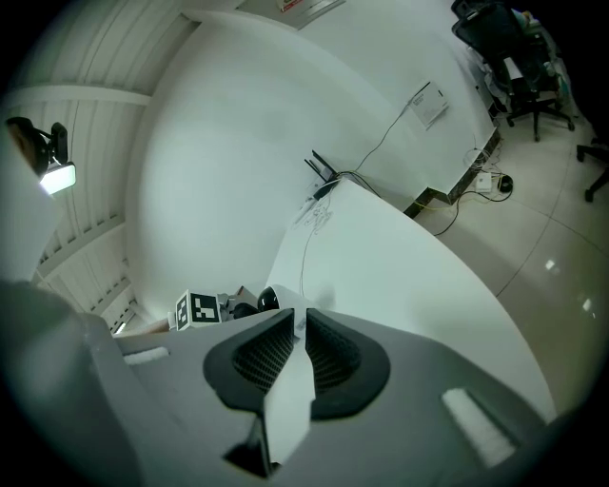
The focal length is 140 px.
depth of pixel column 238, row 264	1405 mm
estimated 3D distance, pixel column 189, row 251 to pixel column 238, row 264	602 mm
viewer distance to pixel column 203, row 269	1463 mm
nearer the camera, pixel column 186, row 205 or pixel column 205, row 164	pixel column 205, row 164
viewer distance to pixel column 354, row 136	815 mm
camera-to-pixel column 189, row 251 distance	1355 mm
